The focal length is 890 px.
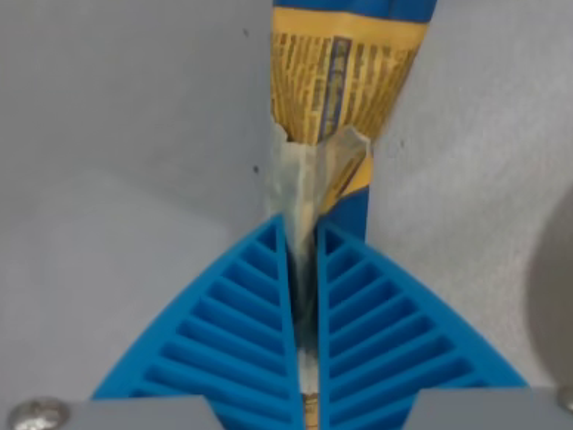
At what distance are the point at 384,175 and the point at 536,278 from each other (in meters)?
0.048

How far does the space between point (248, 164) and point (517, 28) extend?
2.71 inches

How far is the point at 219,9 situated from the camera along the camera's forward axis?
20.1 cm

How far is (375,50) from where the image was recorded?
0.160 meters

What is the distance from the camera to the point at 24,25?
7.97 inches

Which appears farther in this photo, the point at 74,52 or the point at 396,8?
the point at 74,52

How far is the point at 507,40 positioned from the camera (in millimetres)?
203

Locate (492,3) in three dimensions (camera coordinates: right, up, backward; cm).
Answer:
(4.6, 4.7, -20.0)

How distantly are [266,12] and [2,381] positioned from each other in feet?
0.389

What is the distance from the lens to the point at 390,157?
0.212 metres

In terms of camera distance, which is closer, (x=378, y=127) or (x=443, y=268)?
(x=378, y=127)

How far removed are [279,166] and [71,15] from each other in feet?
0.223

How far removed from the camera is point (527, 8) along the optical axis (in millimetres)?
200

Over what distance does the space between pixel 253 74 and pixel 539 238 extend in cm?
8.1

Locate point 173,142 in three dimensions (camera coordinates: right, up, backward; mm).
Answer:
(-27, 17, -212)

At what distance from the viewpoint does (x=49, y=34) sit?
203mm

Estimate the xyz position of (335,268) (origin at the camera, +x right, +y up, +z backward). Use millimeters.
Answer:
(8, -9, -152)

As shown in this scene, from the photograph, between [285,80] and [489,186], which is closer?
[285,80]

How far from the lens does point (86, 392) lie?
0.237m

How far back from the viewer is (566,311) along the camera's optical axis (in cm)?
22.7

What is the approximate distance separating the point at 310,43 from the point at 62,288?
10.2cm
